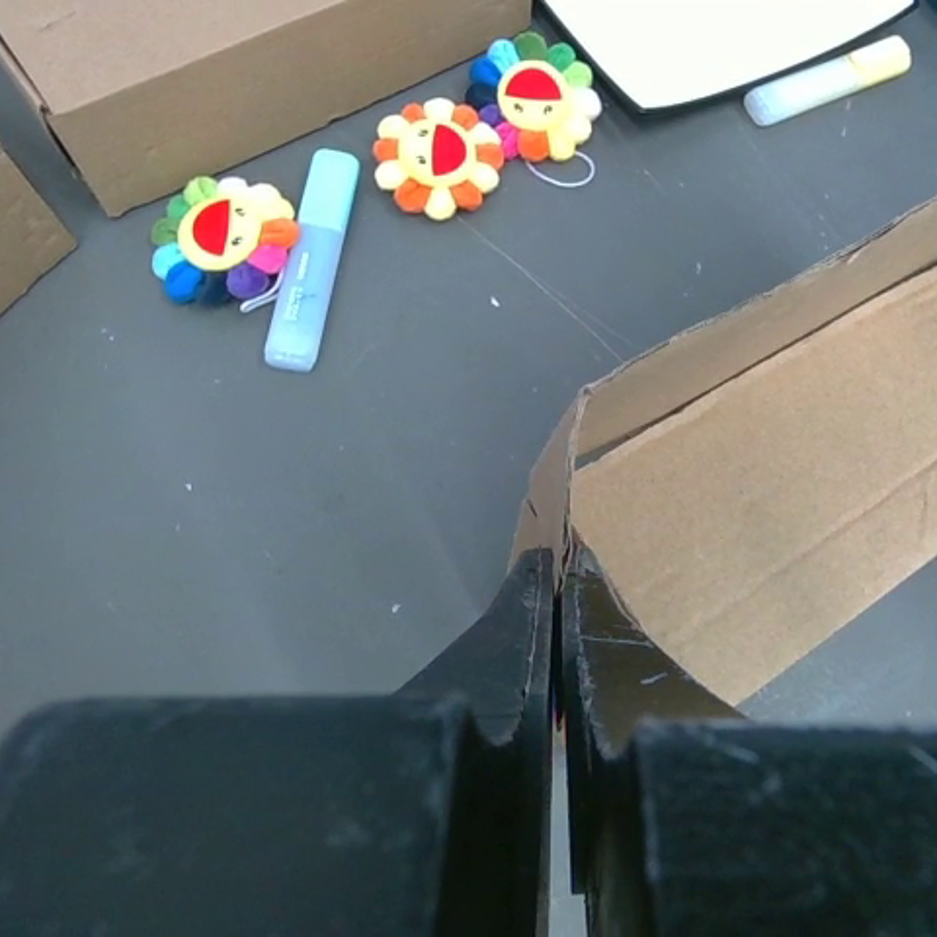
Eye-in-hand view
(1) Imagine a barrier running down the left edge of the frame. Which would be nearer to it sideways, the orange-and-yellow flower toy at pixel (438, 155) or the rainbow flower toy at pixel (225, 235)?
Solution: The rainbow flower toy.
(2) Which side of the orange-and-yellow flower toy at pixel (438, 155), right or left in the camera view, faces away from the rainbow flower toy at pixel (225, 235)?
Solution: Right.
